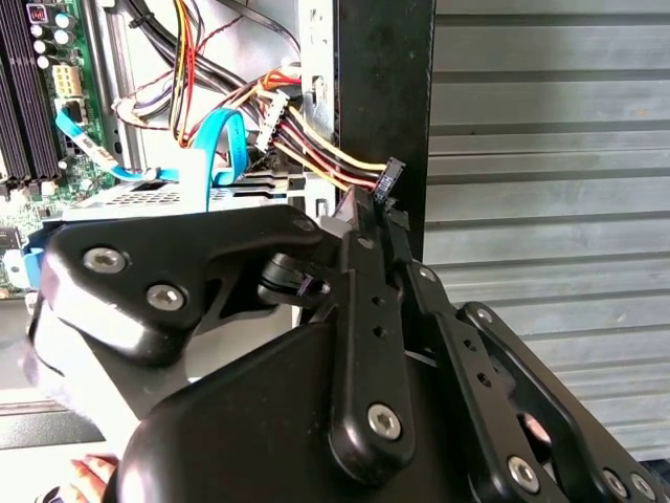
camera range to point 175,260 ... 80 mm.
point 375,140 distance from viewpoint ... 159 mm.
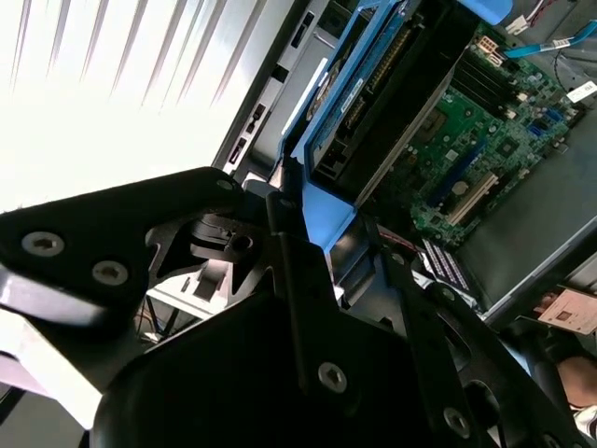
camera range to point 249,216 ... 109 mm.
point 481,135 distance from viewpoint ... 460 mm.
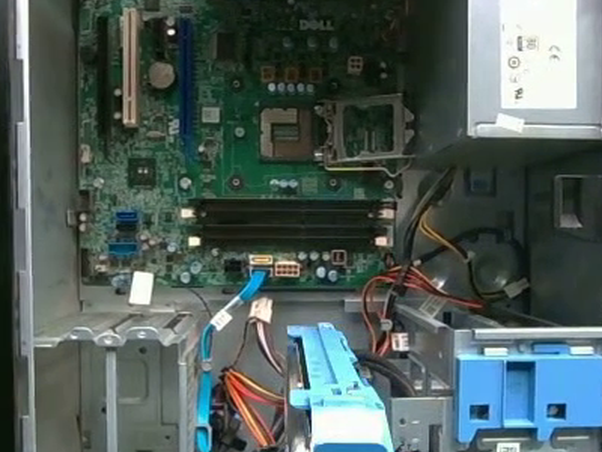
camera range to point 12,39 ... 304 mm.
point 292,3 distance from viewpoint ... 462 mm.
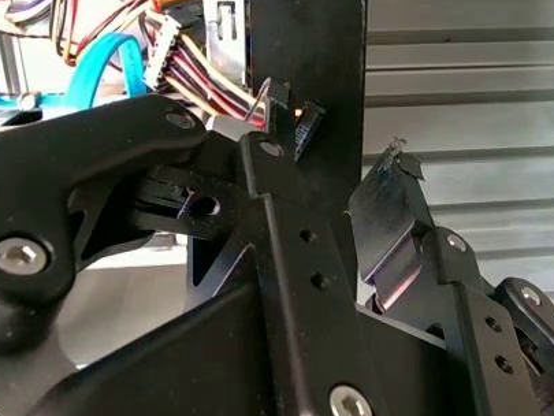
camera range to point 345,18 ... 157 mm.
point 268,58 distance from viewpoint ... 160 mm.
